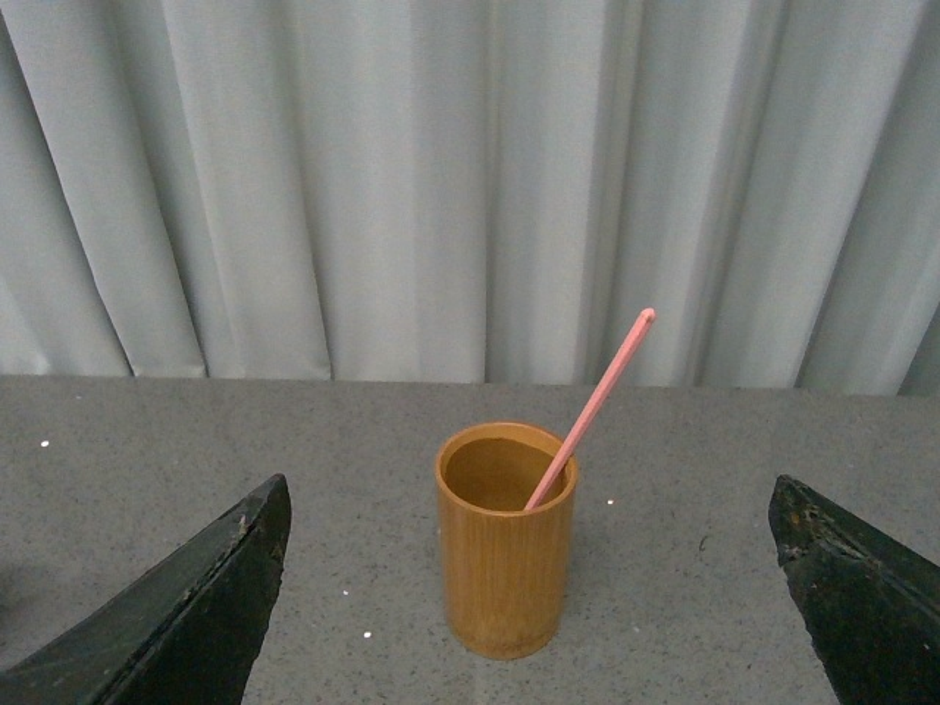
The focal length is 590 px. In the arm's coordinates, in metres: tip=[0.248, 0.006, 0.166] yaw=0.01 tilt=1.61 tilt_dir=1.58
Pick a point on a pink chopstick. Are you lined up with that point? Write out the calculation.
Pink chopstick: pixel (648, 315)
Spot straight below the gripper: below the image
Offset right in the image ≈ 0.078 m
Offset up in the image ≈ 0.188 m
Image right, in the arm's axes = (cos(yaw), sin(yaw)) = (cos(0.01), sin(0.01)) = (1.000, 0.010)
Image up, in the arm's axes = (-sin(yaw), cos(yaw)) = (-0.010, 1.000)
Move = offset right × image right + offset up × image up = 0.078 × (1.000, 0.010) + 0.188 × (-0.010, 1.000) = (0.076, 0.189) m
Target = tip + move = (0.248, 0.006) + (0.076, 0.189) = (0.324, 0.195) m
Length of the move = √(0.076² + 0.189²) = 0.204 m
Lined up (within 0.02 m)? 0.204 ≥ 0.02, so no
